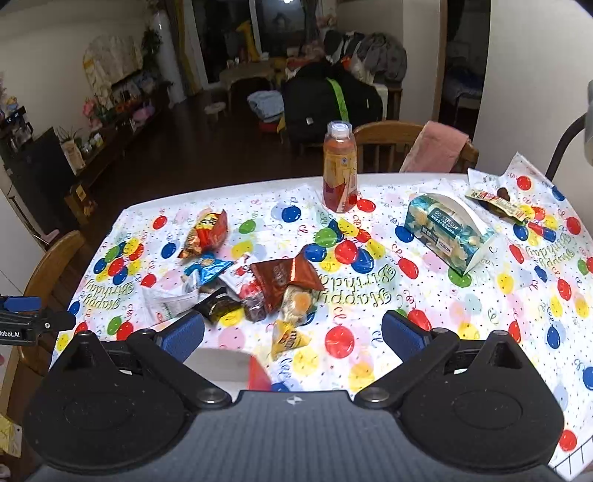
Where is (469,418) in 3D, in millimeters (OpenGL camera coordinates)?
(37, -36, -41)

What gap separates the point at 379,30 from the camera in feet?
5.97

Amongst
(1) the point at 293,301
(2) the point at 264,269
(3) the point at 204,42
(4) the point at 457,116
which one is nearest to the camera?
(1) the point at 293,301

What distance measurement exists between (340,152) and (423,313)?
12.29 inches

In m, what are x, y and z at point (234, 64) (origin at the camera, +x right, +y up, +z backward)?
(-0.872, 2.721, -3.414)

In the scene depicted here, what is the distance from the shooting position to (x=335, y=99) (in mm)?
1688

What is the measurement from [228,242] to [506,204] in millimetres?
639

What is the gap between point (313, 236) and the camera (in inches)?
21.18

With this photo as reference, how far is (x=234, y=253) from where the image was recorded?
0.53m

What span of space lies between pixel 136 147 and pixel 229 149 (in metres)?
1.50

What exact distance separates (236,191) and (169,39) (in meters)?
4.56

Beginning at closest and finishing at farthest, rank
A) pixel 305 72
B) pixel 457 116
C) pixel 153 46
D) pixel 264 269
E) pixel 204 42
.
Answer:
pixel 264 269
pixel 305 72
pixel 457 116
pixel 153 46
pixel 204 42

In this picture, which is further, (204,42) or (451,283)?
(204,42)

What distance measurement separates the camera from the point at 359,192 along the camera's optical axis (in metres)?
0.62

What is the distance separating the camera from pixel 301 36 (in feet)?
11.92

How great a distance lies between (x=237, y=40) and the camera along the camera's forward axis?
3626 millimetres

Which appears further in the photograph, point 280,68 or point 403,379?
point 280,68

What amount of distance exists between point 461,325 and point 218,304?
1.282 ft

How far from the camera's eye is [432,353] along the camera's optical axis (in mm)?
72

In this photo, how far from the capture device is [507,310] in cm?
36.5

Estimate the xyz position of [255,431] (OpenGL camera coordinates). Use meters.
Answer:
(-0.007, -0.035, -0.045)

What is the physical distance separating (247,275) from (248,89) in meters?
3.33

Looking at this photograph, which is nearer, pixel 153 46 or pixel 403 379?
pixel 403 379
